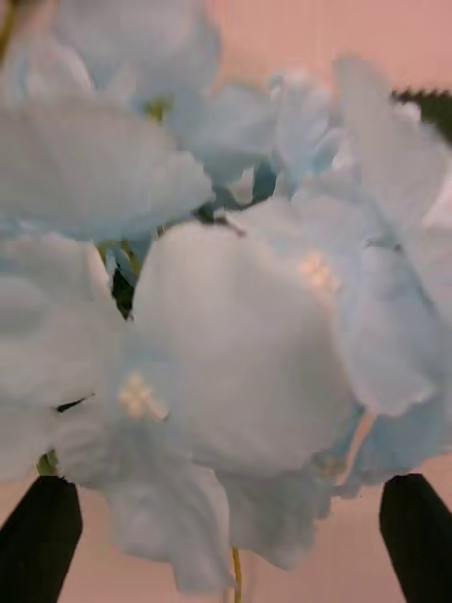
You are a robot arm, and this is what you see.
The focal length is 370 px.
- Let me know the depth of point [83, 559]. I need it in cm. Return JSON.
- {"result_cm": 18.5}
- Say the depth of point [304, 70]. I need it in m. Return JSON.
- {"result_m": 0.128}
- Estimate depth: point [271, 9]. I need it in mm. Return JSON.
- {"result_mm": 126}
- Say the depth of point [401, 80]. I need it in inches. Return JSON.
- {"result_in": 4.9}
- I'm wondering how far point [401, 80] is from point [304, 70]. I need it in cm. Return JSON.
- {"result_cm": 3.3}
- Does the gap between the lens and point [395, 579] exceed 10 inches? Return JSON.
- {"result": false}
